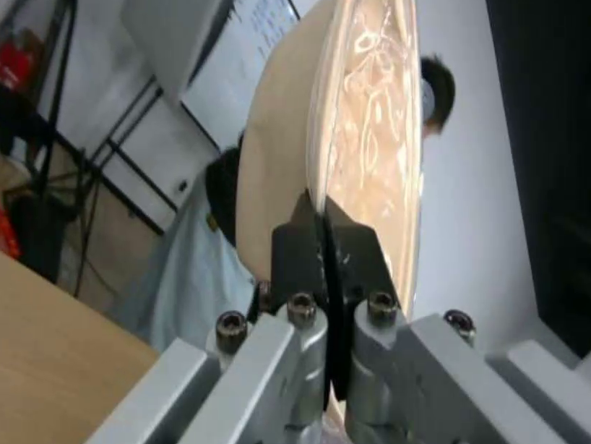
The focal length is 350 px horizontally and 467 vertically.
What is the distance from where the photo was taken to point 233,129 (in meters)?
2.718

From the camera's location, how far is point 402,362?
0.086 meters

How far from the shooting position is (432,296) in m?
4.345

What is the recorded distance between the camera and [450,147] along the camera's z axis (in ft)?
11.473

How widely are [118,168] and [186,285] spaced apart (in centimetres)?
197.6

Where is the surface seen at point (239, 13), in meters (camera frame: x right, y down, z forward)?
(-0.388, -1.076, 2.396)

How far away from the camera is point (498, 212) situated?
412.9 cm

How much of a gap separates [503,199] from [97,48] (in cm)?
416.9

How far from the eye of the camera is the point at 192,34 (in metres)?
1.444

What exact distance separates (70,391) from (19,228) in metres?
1.525

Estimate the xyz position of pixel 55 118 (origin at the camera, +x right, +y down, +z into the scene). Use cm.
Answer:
(-142.5, -46.3, 202.9)

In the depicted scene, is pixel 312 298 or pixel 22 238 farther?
pixel 22 238

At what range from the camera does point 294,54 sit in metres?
0.175

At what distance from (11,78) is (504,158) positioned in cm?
430.7

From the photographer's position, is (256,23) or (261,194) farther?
(256,23)

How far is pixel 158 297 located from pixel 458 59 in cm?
302.3

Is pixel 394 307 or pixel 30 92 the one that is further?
pixel 30 92

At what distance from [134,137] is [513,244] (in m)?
4.418

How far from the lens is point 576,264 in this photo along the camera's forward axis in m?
4.637

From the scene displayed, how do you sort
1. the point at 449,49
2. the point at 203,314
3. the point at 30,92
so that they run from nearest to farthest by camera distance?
the point at 203,314 < the point at 30,92 < the point at 449,49

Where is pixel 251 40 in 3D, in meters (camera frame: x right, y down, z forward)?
(-0.316, -0.975, 2.499)

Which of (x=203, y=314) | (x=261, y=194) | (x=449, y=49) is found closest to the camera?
(x=261, y=194)

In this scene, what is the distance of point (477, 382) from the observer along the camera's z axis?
0.231ft
